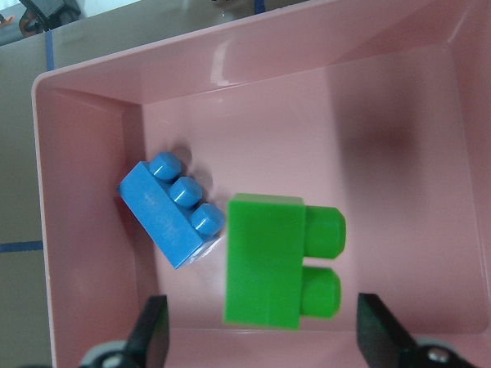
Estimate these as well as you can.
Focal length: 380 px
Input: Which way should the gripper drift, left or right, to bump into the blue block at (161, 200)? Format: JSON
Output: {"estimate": "left"}
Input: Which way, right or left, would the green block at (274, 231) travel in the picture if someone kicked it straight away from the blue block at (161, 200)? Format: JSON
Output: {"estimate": "right"}
